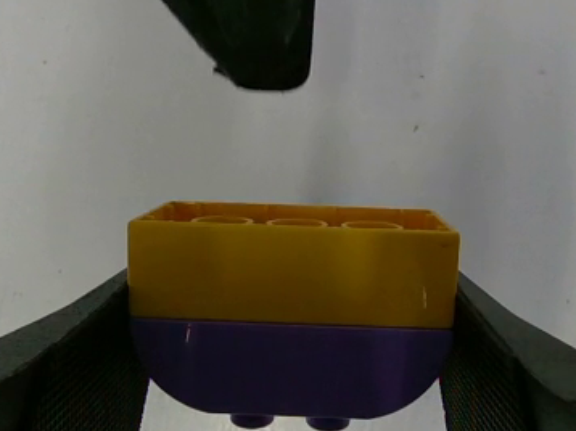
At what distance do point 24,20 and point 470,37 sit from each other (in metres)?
0.230

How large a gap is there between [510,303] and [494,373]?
21.0 centimetres

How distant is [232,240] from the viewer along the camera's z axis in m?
0.120

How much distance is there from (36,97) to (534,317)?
0.269m

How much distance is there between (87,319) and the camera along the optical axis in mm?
107

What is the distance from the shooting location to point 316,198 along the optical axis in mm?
305

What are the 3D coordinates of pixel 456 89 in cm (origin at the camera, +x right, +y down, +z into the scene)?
(8.3, -6.2, 30.4)

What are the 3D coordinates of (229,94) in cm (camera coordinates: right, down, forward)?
(-2.9, -6.1, 31.6)

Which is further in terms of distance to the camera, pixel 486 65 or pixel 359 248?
pixel 486 65

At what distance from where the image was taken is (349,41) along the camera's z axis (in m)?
0.313

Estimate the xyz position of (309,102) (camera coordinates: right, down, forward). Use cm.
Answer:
(1.1, -5.6, 31.1)

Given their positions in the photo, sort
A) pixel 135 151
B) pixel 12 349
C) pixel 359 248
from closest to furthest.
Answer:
1. pixel 12 349
2. pixel 359 248
3. pixel 135 151

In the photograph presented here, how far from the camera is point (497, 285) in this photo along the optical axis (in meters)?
0.291

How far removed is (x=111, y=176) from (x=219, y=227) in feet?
0.692

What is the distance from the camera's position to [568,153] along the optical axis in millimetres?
295

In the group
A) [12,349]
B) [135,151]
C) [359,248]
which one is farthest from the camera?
[135,151]

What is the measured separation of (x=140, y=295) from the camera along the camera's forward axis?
0.407 feet

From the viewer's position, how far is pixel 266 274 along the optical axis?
12.1 cm

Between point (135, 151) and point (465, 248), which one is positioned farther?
point (135, 151)

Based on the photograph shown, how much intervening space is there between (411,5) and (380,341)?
0.235 meters

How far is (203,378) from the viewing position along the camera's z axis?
0.125 meters

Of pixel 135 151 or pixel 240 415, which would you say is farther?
pixel 135 151

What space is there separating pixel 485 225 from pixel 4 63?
25.7 centimetres
